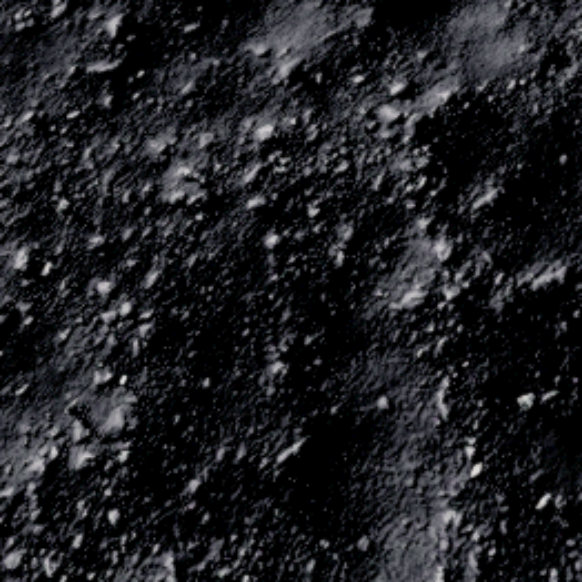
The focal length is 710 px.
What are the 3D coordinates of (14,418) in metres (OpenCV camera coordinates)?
(-1.13, 0.50, 2.99)

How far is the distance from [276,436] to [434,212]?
3.74 ft

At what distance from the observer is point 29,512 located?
9.44ft

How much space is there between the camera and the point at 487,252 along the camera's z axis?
9.77 feet

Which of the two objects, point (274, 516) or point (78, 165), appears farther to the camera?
point (78, 165)

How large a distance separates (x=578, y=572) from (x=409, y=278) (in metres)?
1.19

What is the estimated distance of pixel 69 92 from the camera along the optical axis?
3.45 meters

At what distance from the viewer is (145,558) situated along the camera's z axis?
278cm

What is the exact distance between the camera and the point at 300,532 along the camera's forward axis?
9.02ft

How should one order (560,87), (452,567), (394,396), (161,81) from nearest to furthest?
(452,567), (394,396), (560,87), (161,81)

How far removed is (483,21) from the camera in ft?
10.9

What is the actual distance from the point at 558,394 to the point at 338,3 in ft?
6.89

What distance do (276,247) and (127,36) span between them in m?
1.43

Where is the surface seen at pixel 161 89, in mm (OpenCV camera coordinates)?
(-642, -1002, 3393)

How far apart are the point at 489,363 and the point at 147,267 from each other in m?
1.48

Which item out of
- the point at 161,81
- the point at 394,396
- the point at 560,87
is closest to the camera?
the point at 394,396

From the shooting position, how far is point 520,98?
3169 millimetres

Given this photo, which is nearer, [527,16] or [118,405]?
[118,405]

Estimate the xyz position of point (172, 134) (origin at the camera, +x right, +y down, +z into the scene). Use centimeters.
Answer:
(-57, -76, 331)

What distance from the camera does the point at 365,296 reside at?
9.78 ft

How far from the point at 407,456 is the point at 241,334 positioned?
0.81 meters

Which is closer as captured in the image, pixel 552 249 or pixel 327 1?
pixel 552 249

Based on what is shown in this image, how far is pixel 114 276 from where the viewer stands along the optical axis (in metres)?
3.13
